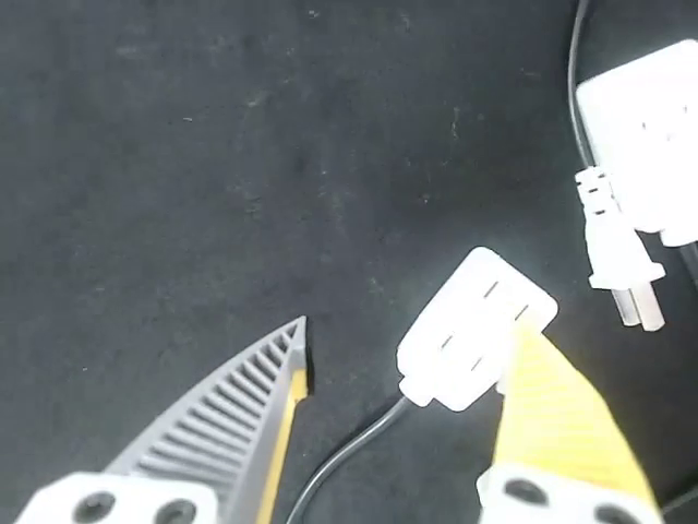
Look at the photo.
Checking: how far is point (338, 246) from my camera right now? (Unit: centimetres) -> 17.5 cm.
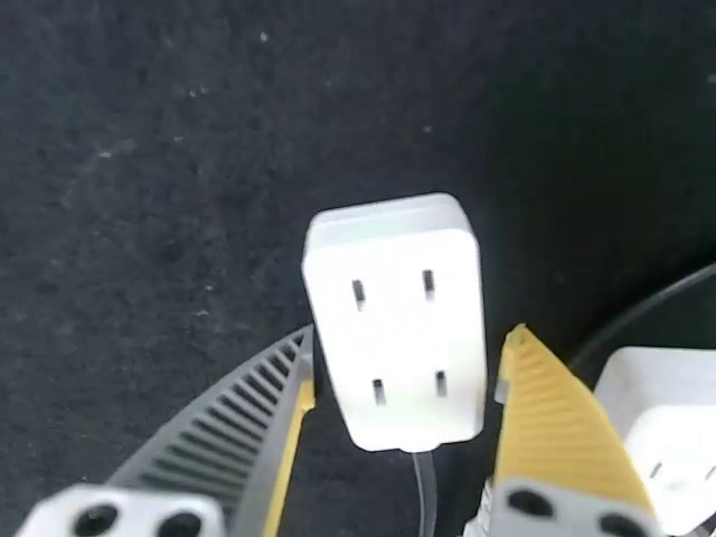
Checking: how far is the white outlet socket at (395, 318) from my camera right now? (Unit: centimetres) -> 8.4 cm.
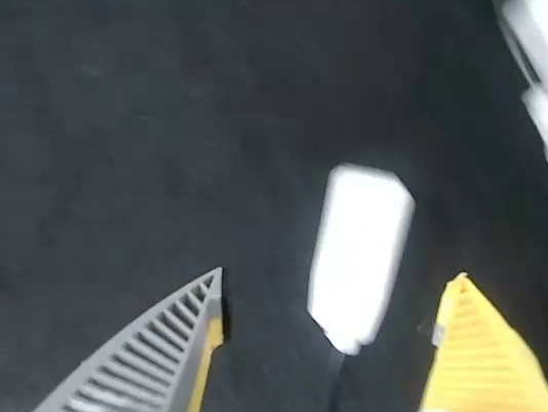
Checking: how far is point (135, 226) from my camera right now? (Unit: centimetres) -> 18.6 cm.
